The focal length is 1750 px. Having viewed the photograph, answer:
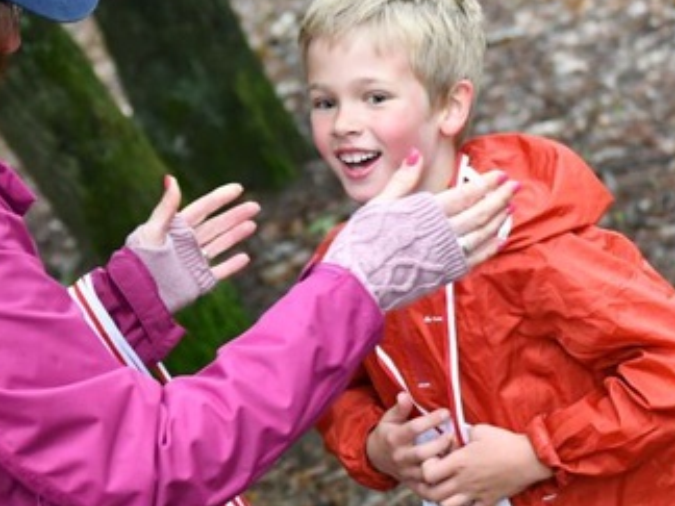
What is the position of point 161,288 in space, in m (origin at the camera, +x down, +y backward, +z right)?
(0.06, -2.87, -0.29)

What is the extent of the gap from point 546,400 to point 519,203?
33 centimetres

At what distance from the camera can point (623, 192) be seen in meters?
6.53

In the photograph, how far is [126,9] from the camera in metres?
7.06

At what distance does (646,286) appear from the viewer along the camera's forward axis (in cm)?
277

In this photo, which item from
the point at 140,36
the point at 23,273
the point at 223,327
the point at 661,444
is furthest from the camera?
the point at 140,36

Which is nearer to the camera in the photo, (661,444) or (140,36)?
(661,444)

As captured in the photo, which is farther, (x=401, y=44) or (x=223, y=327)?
(x=223, y=327)

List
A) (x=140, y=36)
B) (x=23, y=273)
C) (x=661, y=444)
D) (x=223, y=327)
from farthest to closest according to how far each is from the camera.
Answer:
(x=140, y=36)
(x=223, y=327)
(x=661, y=444)
(x=23, y=273)

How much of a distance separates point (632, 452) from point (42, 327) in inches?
39.0

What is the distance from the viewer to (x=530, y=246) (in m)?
2.75

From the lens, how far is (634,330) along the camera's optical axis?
270cm

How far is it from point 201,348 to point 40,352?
3.20 m

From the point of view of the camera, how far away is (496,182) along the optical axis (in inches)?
103

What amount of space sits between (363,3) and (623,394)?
2.47 feet

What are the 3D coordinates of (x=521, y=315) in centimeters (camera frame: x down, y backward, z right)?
(10, -278, 29)

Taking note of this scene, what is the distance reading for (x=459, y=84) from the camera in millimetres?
2871

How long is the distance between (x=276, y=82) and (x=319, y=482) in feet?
12.8

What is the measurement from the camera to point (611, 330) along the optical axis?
2.70 m

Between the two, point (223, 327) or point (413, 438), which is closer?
point (413, 438)

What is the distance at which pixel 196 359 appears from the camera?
5385mm

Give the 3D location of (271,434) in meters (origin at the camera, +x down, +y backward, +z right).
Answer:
(0.24, -2.31, -0.09)

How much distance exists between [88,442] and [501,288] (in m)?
0.81
